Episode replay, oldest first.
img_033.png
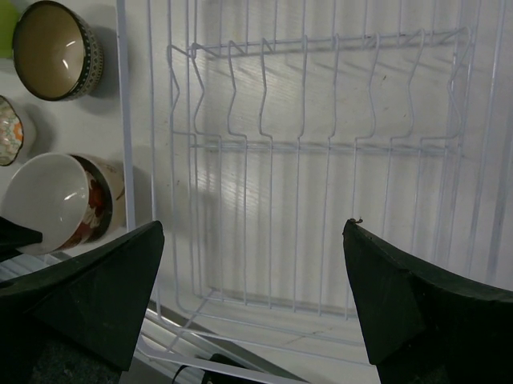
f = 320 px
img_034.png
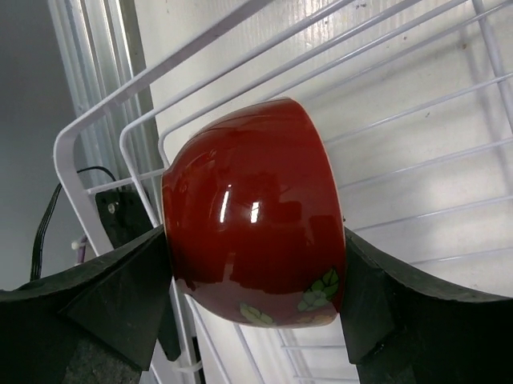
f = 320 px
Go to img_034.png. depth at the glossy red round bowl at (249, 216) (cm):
10.5
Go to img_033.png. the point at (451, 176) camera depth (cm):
31.9
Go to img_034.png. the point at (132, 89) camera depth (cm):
14.0
